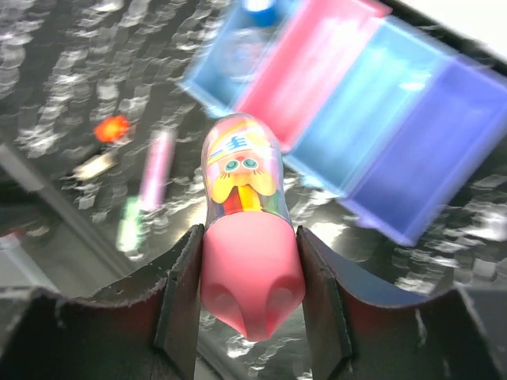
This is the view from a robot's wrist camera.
Width-wise, the pink-capped tube at (252, 280) comes in at four centimetres.
The purple-blue bin at (456, 124) lies at roughly thirty-four centimetres from the camera.
The camera is separated from the pink-capped tube at (252, 280) by eleven centimetres.
